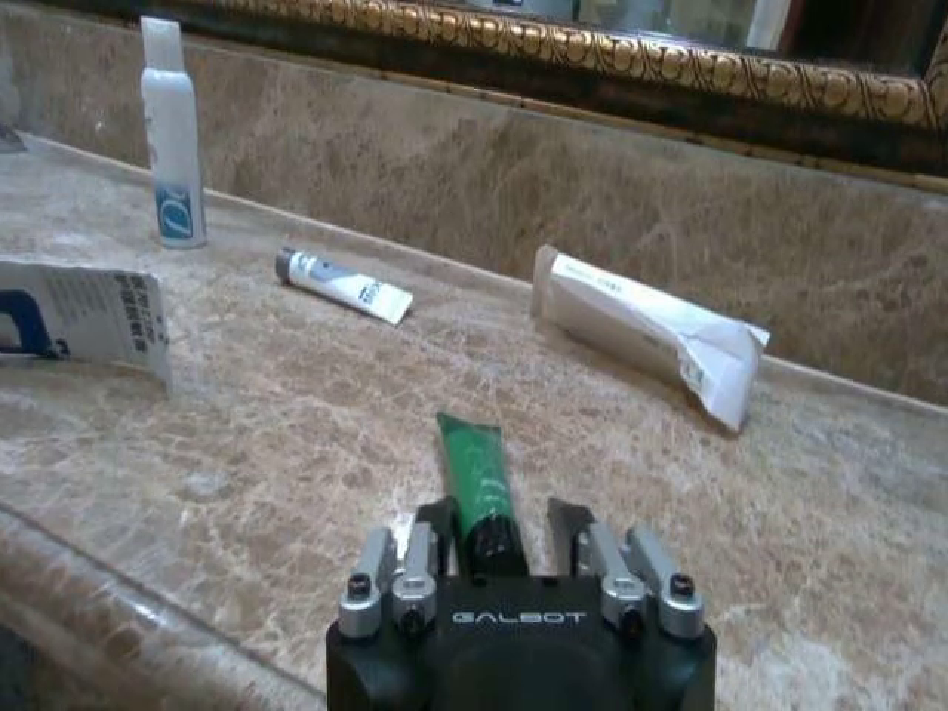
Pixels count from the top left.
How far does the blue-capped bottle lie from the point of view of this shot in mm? about 407 mm
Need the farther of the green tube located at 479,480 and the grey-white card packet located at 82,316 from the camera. the grey-white card packet
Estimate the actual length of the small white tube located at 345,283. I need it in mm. about 116 mm
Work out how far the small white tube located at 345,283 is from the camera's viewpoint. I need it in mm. about 390 mm
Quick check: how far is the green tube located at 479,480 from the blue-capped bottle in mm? about 371 mm
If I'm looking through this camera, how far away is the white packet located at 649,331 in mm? about 350 mm
